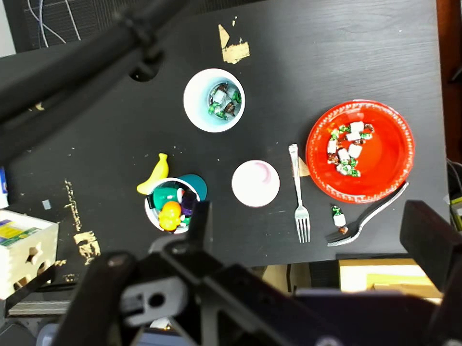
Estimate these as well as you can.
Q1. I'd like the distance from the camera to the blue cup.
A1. Its depth is about 58.6 centimeters.

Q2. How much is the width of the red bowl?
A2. The red bowl: about 17.9 centimeters.

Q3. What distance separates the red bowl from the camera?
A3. Around 63.0 centimeters.

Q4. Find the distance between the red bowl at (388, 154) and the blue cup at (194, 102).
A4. That's roughly 35.3 centimeters.

